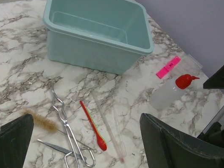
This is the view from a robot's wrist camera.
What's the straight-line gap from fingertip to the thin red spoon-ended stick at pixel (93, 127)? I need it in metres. 0.336 metres
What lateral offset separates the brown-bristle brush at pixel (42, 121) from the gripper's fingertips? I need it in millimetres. left by 116 millimetres
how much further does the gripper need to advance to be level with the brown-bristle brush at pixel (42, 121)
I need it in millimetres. 146 millimetres
